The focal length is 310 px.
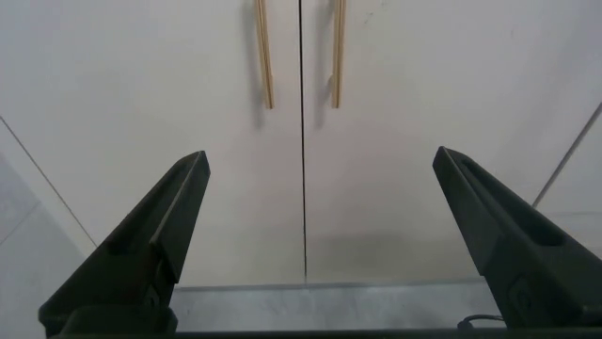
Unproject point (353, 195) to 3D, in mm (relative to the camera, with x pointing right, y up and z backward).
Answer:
(87, -33, -496)

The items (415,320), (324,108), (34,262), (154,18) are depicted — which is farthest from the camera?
(415,320)

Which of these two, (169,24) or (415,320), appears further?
(415,320)

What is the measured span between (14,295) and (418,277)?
2.376ft

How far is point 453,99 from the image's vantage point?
1.269 ft

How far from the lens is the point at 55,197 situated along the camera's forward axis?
455mm

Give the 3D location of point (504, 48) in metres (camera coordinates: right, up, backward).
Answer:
(0.235, 0.145, -0.346)

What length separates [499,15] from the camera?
1.054 ft

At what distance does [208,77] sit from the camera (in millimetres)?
350

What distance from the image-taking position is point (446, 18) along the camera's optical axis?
320 millimetres

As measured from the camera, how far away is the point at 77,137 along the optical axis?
392 mm

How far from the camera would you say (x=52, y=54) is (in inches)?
12.60

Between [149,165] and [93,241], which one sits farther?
[93,241]

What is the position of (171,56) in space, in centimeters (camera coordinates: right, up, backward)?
(-13.9, 12.9, -33.1)

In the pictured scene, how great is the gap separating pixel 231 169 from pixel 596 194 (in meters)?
0.62

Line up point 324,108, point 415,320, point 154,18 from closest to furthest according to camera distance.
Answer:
point 154,18 < point 324,108 < point 415,320

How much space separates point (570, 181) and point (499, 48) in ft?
1.01

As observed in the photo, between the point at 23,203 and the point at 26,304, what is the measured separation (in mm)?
150

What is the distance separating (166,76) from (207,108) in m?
0.06

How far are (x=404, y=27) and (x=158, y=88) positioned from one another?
0.28 meters

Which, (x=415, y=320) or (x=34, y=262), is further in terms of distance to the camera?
(x=415, y=320)

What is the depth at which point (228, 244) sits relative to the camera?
1.849 feet

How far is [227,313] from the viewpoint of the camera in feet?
2.42
